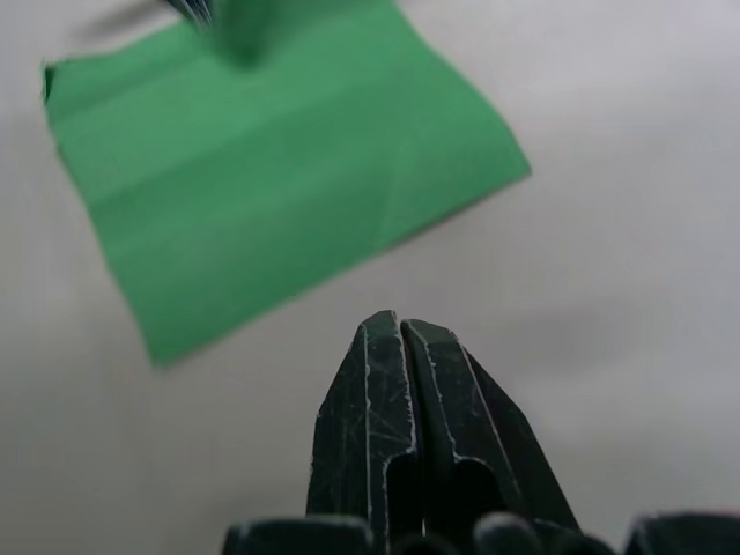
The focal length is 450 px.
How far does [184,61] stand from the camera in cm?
16.2

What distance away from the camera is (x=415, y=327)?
8.1 cm

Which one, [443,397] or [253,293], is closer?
[443,397]

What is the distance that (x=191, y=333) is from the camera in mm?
122

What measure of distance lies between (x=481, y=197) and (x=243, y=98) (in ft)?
0.29

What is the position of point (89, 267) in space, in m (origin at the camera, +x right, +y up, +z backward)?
(-0.082, 0.002, -0.131)

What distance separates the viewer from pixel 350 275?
12.8cm

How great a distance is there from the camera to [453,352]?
7.5 cm

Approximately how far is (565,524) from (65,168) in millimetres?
170

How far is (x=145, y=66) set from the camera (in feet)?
0.53

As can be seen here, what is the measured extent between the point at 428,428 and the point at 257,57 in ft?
0.49

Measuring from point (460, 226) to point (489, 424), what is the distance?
0.08 meters

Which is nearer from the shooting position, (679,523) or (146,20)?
(679,523)

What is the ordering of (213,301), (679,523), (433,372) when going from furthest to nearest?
(213,301), (433,372), (679,523)

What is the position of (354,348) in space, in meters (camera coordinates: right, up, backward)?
(-0.003, -0.013, -0.077)

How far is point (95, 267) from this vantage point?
0.13 metres

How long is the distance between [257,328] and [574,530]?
8.9 centimetres

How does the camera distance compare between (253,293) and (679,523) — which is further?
(253,293)

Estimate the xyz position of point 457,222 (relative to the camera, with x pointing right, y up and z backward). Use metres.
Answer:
(0.026, 0.015, -0.134)

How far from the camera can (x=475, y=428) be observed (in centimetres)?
6.2

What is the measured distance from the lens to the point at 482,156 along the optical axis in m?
0.14

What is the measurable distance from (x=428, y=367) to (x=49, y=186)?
0.462ft

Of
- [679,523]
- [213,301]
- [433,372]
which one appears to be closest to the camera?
[679,523]
